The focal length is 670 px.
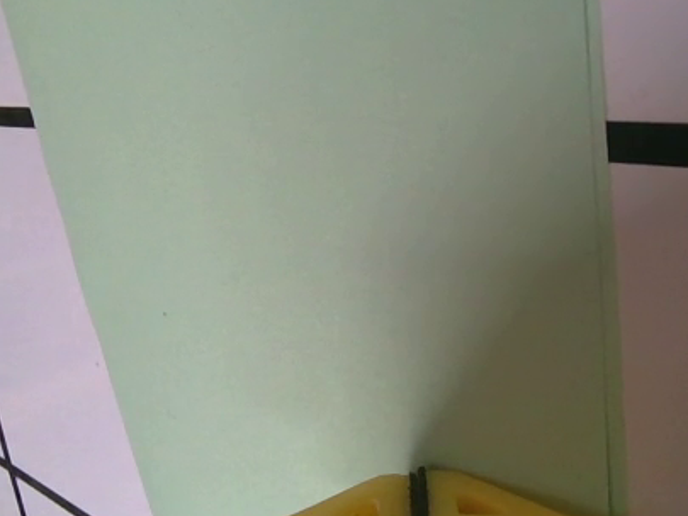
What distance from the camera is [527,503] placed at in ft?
0.253

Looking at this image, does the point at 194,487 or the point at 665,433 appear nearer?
the point at 665,433

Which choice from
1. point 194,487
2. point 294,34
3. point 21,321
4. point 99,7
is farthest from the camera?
point 21,321

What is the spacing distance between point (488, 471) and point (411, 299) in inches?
0.95

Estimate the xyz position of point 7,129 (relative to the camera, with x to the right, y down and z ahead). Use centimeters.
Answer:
(-6.8, -2.6, 14.2)

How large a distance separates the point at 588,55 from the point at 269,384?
0.071m

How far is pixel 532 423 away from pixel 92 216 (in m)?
0.091

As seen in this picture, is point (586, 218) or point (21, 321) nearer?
point (586, 218)

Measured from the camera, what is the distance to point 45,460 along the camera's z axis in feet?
0.600

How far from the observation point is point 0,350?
179 mm

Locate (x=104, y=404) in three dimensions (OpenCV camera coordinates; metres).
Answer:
(-0.052, 0.032, 0.150)

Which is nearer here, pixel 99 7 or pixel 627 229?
pixel 627 229

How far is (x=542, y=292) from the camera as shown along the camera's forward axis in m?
0.072

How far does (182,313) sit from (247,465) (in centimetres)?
2.9

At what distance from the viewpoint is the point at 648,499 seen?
71mm

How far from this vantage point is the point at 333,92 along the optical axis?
0.083 meters

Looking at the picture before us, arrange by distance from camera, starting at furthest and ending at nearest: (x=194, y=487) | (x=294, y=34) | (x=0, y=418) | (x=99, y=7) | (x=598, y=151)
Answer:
(x=0, y=418)
(x=194, y=487)
(x=99, y=7)
(x=294, y=34)
(x=598, y=151)

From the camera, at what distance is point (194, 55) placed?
0.098 m

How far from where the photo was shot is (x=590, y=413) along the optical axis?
0.238 ft

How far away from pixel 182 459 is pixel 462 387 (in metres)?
0.073

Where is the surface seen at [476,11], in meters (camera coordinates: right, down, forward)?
(0.014, -0.025, 0.068)

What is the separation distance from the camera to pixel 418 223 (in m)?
0.081
